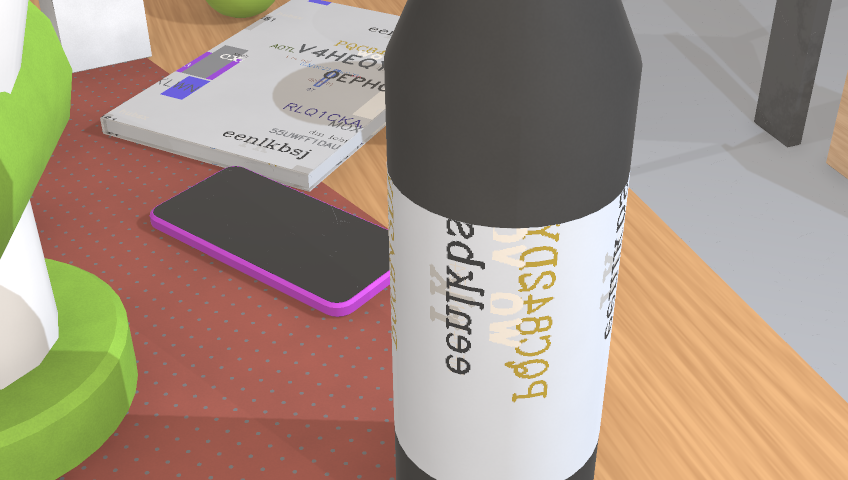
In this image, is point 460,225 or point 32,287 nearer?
point 460,225

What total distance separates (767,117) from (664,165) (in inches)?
12.23

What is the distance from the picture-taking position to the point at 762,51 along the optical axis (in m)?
2.939

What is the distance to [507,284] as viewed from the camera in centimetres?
32.0

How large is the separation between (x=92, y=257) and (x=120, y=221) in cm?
3.4

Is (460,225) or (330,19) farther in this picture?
(330,19)

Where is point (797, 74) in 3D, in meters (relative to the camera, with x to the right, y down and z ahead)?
(0.832, -0.369, 2.408)

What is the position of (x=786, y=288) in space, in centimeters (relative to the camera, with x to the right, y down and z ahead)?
(68.9, 9.2, 205.4)

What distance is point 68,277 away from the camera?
1.592ft

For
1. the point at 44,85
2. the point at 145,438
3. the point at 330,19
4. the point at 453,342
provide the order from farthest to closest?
the point at 330,19
the point at 145,438
the point at 44,85
the point at 453,342

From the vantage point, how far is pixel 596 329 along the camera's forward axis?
13.63 inches

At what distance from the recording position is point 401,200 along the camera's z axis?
12.84 inches

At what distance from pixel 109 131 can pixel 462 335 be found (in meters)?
0.404

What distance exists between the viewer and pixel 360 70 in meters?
0.714

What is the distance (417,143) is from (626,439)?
19.9 cm

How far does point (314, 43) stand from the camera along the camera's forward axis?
0.750 meters

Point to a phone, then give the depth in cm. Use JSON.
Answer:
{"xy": [281, 238], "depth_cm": 55.8}

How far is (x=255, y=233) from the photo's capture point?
0.562m
